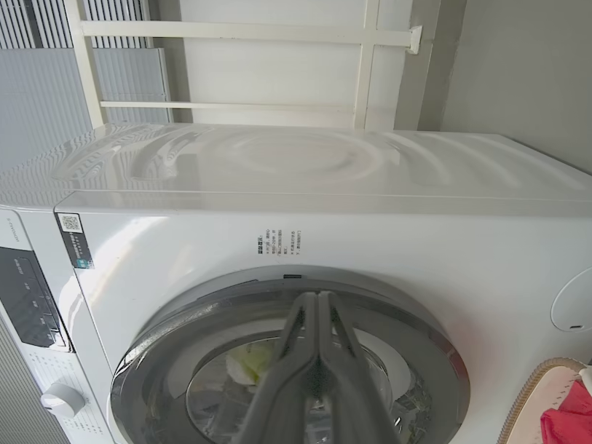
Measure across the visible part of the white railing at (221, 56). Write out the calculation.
True size ~ 71.7 cm
Opposite edges: (76, 56), (372, 56)
Apparent size = 372 - 76 = 296 px
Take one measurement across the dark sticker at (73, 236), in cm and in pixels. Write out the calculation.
True size ~ 6.1 cm
Opposite edges: (66, 213), (83, 268)
Apparent size = sqrt((83 - 66)**2 + (268 - 213)**2) = 58 px
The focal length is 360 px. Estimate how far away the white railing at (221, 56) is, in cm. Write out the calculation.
Distance = focal length * true size / apparent size = 360 * 71.7 / 296 = 87.2 cm
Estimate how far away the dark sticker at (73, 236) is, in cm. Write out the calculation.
Distance = focal length * true size / apparent size = 360 * 6.1 / 58 = 37.9 cm
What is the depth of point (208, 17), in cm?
91.0
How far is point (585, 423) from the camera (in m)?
0.368
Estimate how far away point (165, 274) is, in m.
0.377
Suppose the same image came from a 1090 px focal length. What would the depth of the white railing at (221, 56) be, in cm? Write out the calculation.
Distance = focal length * true size / apparent size = 1090 * 71.7 / 296 = 264.0 cm
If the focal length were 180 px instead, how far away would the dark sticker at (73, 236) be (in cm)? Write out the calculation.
Distance = focal length * true size / apparent size = 180 * 6.1 / 58 = 18.9 cm
